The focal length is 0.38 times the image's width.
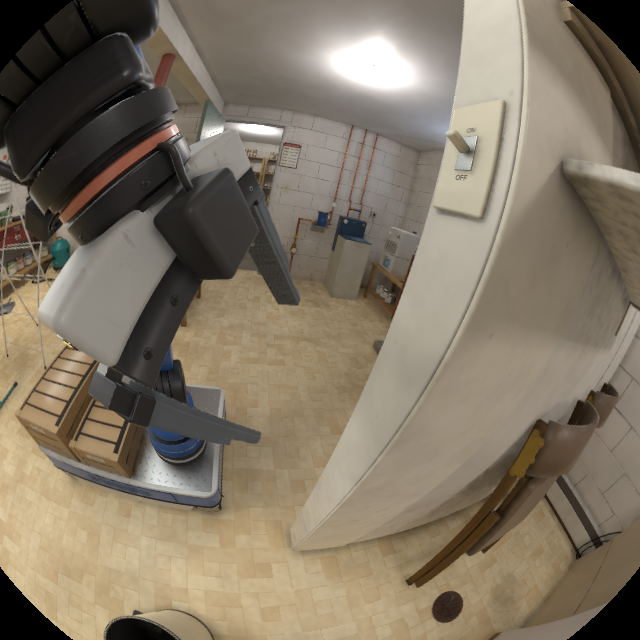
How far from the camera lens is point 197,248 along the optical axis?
0.076 m

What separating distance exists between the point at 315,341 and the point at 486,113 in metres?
1.988

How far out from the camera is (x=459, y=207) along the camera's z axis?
0.551 feet

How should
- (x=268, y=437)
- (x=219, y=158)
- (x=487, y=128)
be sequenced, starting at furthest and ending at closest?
(x=268, y=437) > (x=487, y=128) > (x=219, y=158)

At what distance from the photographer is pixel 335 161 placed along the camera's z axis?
2603 mm

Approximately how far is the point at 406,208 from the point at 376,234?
0.600 metres

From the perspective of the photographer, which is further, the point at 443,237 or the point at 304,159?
the point at 304,159

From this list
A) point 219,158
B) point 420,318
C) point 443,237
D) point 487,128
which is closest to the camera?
point 219,158

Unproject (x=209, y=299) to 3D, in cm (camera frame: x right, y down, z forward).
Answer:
(-112.4, -20.9, 230.2)

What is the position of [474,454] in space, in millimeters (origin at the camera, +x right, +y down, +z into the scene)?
(297, 259, 353)

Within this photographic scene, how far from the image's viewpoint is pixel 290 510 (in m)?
0.824

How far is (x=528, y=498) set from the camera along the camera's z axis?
13.39 inches

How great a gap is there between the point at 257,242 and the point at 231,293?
2526mm

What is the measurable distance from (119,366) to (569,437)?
736 mm

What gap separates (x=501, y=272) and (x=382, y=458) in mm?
237

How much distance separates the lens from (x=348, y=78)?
1.224 m

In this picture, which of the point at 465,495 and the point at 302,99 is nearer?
the point at 465,495

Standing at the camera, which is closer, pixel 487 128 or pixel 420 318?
pixel 487 128

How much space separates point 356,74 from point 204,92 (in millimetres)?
1344

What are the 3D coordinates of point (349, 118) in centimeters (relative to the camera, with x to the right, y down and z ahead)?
(34.3, -234.6, 214.4)

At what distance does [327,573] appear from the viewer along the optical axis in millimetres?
582

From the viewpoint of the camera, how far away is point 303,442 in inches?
46.23

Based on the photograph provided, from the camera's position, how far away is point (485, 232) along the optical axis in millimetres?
148
